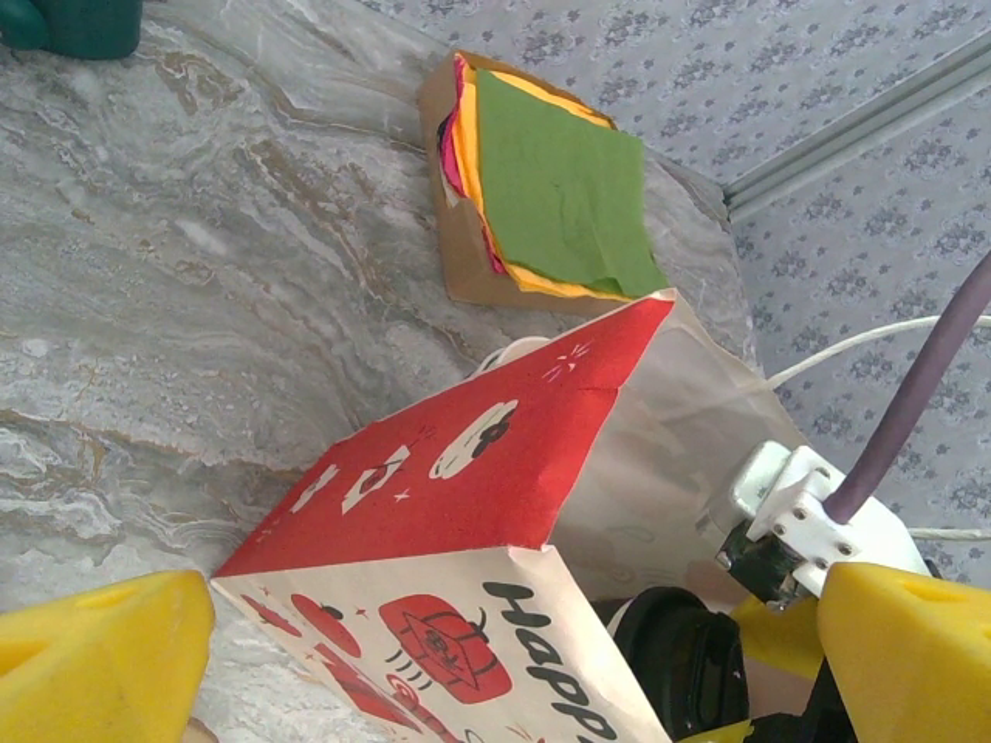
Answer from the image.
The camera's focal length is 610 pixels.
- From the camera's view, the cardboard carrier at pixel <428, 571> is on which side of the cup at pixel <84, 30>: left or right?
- Right.
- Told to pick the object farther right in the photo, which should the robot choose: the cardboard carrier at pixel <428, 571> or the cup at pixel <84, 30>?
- The cardboard carrier.
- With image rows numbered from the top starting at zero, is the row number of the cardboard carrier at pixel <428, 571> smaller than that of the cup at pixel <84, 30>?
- No.
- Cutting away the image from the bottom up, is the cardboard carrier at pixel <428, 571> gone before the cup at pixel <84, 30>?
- Yes.
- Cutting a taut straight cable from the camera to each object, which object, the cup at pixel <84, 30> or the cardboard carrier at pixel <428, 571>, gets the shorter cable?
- The cardboard carrier.
